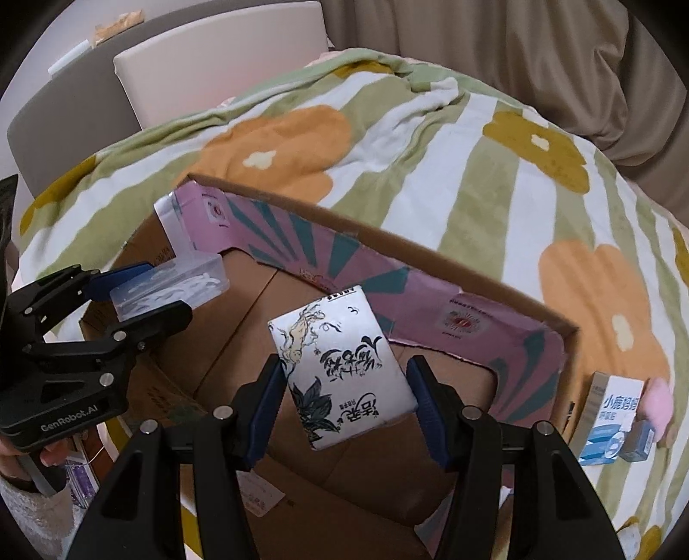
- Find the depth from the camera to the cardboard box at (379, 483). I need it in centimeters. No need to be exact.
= 15
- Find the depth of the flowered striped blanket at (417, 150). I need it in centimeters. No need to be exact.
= 35
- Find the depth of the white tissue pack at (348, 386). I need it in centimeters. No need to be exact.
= 10
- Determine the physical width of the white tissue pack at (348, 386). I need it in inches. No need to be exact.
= 2
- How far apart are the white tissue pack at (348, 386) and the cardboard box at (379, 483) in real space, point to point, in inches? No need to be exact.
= 5
